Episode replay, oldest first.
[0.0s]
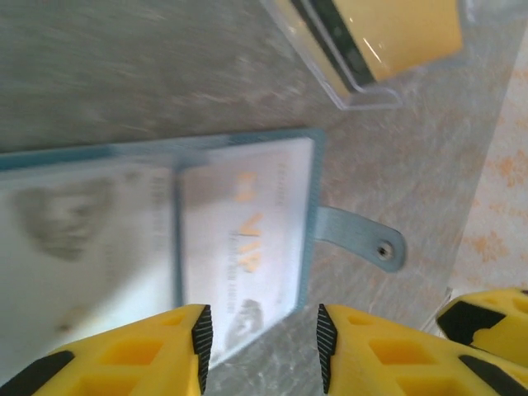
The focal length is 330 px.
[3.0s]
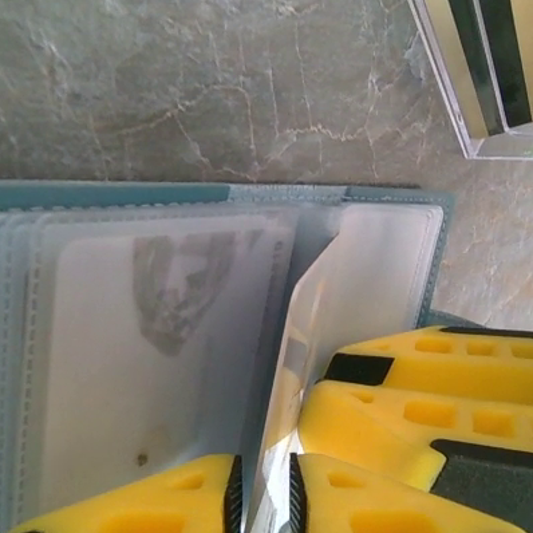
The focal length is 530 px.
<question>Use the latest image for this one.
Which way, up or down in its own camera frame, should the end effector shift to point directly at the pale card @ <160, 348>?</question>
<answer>up</answer>
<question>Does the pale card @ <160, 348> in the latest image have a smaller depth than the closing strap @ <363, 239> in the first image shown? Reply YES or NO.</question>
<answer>YES</answer>
